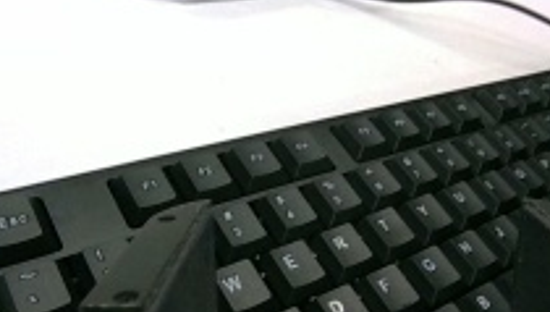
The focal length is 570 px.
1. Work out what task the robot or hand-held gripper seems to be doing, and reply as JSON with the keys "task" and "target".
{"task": "reaching toward or pressing keys", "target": "keyboard"}
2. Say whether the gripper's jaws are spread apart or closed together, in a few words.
spread apart
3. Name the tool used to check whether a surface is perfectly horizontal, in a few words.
a spirit level
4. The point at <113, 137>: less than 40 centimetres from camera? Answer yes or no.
Yes.
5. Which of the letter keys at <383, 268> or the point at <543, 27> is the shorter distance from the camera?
letter keys at <383, 268>
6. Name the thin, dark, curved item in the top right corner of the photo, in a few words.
a cable or cord
